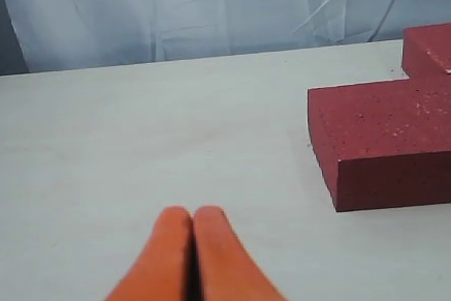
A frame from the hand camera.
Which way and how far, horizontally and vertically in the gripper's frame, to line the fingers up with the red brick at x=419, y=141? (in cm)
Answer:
Move the gripper 17.6 cm to the right and 8.6 cm down.
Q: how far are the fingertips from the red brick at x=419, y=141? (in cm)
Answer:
Estimated at 32.2 cm.
